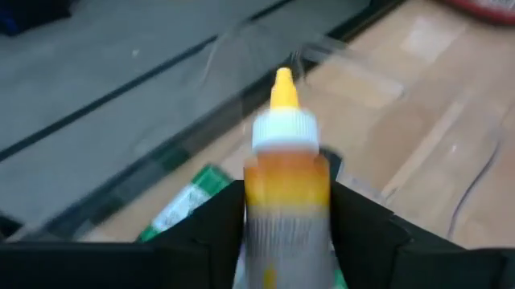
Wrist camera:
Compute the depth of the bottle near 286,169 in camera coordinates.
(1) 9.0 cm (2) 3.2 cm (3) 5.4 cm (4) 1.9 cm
1
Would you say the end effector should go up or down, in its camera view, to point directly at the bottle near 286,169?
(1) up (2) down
1
